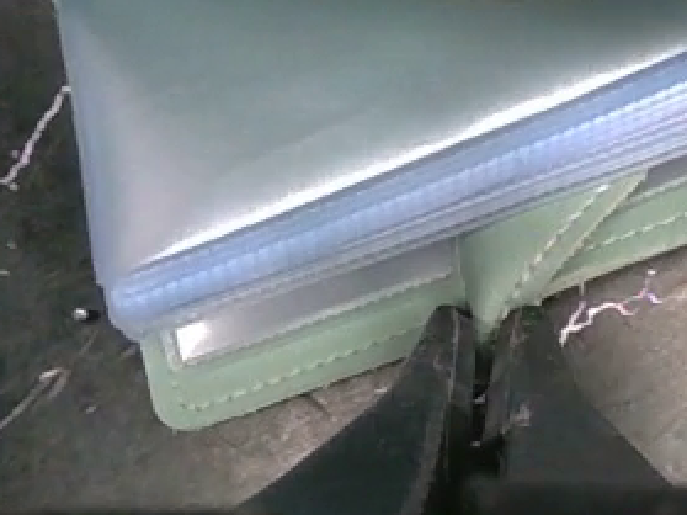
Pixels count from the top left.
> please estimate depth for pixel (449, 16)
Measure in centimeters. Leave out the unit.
13.6
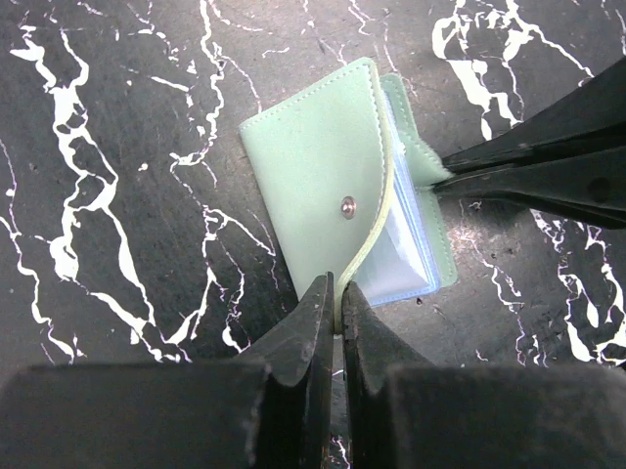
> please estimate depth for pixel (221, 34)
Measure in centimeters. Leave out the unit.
20.5
